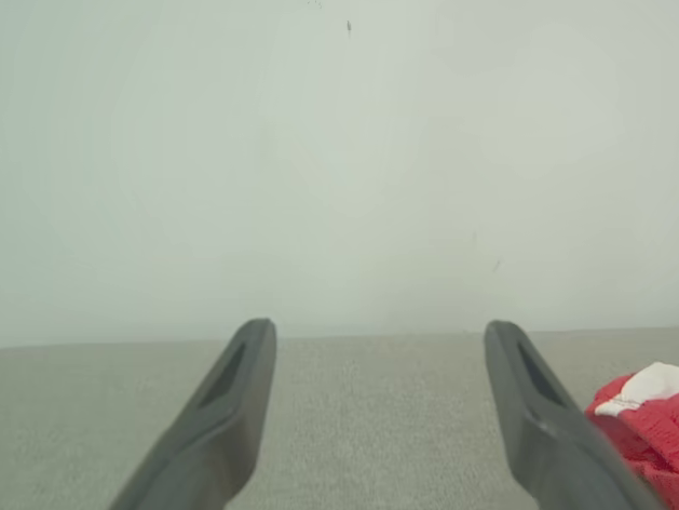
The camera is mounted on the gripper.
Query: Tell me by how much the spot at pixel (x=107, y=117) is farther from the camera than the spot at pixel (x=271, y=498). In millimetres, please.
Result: The spot at pixel (x=107, y=117) is 267 mm farther back.
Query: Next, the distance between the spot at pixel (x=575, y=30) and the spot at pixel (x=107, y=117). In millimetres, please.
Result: 468 mm
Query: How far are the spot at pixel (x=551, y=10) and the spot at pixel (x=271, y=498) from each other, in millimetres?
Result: Approximately 517 mm.
